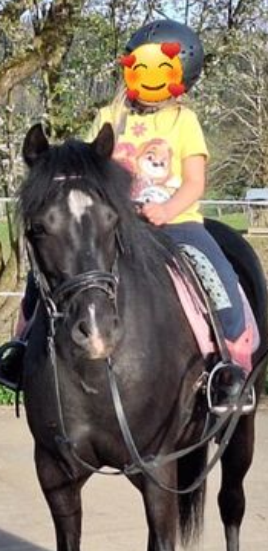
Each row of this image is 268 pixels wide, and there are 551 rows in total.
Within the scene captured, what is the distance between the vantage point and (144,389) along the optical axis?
170 inches

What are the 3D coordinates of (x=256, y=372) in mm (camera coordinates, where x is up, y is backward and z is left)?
(-399, -4992, -503)

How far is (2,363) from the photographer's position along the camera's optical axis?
16.0ft

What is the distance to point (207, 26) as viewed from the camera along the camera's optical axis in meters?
12.6

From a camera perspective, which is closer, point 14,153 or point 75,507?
point 75,507

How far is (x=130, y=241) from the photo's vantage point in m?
4.31

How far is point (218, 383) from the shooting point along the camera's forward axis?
479 centimetres

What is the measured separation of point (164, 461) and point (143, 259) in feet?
2.44

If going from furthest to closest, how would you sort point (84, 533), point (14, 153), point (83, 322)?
point (14, 153)
point (84, 533)
point (83, 322)

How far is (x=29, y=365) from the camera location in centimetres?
444

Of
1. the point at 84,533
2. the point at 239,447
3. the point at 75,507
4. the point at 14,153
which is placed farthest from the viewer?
the point at 14,153

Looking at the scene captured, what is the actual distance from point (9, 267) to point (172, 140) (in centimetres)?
768

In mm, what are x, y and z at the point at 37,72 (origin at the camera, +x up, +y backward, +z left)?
(2070, -12573, 988)

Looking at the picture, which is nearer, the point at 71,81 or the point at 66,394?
the point at 66,394

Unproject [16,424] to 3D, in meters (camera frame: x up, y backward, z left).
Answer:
(-1.24, -10.03, 0.98)

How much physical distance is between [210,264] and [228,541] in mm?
1372

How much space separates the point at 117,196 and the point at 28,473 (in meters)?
4.66

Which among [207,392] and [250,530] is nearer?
[207,392]

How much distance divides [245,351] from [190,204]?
0.69 metres

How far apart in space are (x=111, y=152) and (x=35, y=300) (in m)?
0.80

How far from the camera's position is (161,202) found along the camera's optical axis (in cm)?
490

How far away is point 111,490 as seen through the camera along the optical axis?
316 inches

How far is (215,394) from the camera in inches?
188
